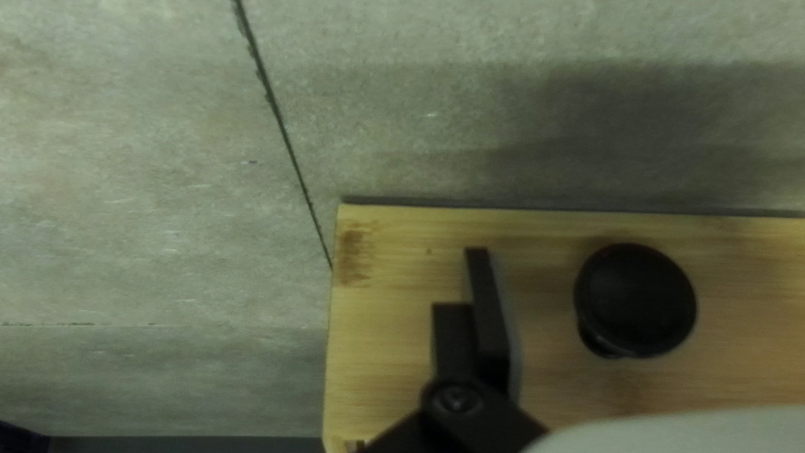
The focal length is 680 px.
estimated width of the round black knob at (635,300) = 33 mm
depth at the round black knob at (635,300) = 186 mm
